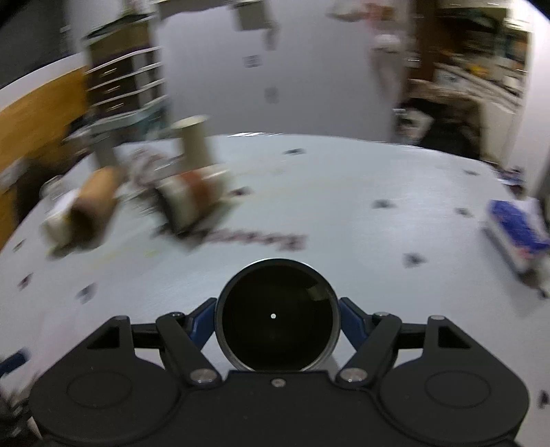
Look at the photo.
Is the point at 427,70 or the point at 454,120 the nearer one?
Between the point at 427,70 and the point at 454,120, the lens is nearest to the point at 454,120.
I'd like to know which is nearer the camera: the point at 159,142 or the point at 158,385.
Of the point at 159,142 and the point at 158,385, nearest the camera position is the point at 158,385.
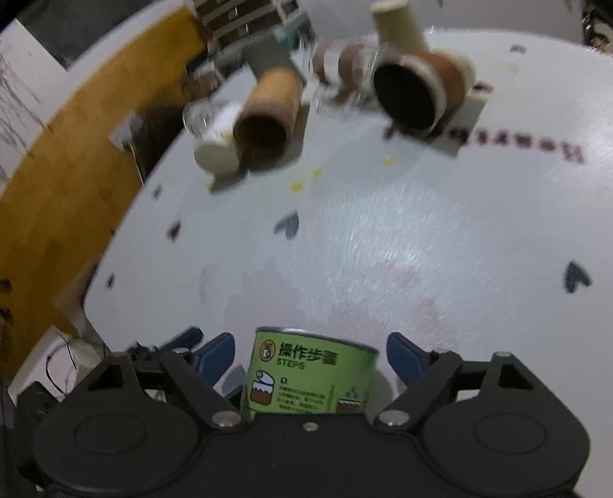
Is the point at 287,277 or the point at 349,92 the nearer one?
Between the point at 287,277 and the point at 349,92, the lens is nearest to the point at 287,277.
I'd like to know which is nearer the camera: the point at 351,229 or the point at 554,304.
Of the point at 351,229 and the point at 554,304, nearest the camera position is the point at 554,304.
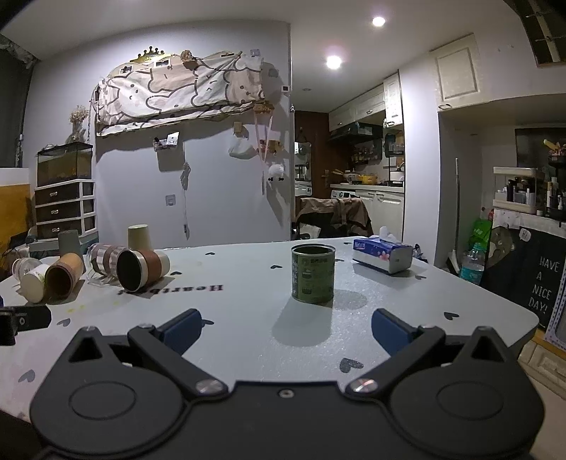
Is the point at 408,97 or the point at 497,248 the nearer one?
Between the point at 408,97 and the point at 497,248, the lens is nearest to the point at 497,248.
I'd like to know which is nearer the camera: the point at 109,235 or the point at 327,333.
Of the point at 109,235 and the point at 327,333, nearest the camera position is the point at 327,333.
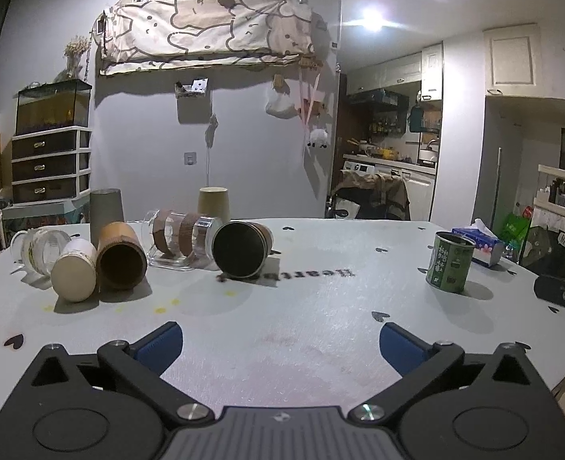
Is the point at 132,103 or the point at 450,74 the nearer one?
Between the point at 132,103 and the point at 450,74, the lens is nearest to the point at 132,103.
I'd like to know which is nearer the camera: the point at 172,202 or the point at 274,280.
Of the point at 172,202 and the point at 274,280, nearest the camera position is the point at 274,280.
